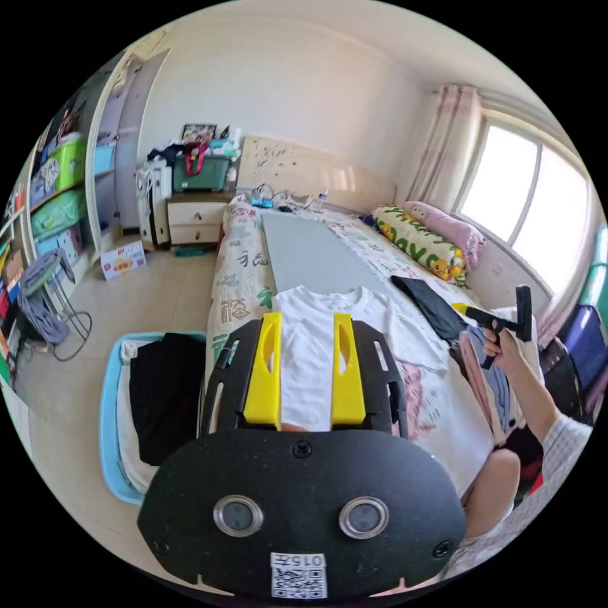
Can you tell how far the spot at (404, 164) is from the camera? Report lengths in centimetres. approximately 183.0 cm
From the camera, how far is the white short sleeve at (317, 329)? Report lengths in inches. approximately 17.6 in
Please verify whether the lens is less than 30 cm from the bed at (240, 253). no
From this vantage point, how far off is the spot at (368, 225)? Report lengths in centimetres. approximately 182.1 cm
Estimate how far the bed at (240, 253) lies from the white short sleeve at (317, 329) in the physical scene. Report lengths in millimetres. approximately 486 mm
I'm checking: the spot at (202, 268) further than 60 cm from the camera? yes
